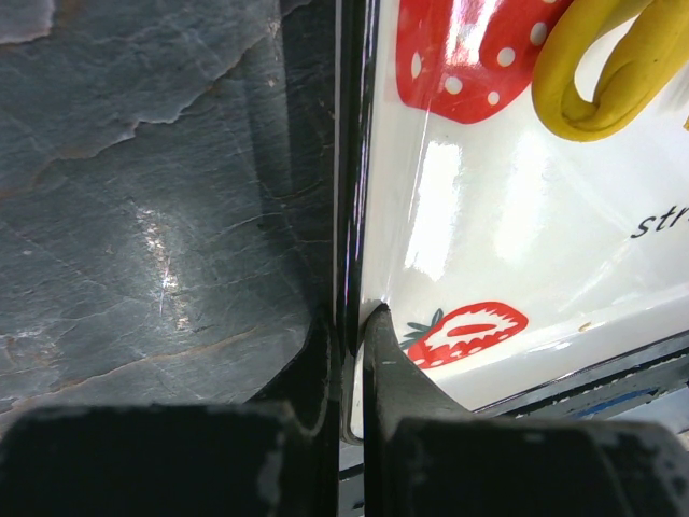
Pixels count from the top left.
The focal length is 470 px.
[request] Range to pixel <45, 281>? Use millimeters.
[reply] 104 mm
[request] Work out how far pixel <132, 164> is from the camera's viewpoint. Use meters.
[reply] 0.090 m
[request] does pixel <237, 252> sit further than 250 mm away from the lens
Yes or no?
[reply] no
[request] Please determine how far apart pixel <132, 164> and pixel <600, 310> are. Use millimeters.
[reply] 219 mm
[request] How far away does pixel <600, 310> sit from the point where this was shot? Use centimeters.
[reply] 22.5 cm
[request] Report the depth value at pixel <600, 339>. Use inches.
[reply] 10.1 in
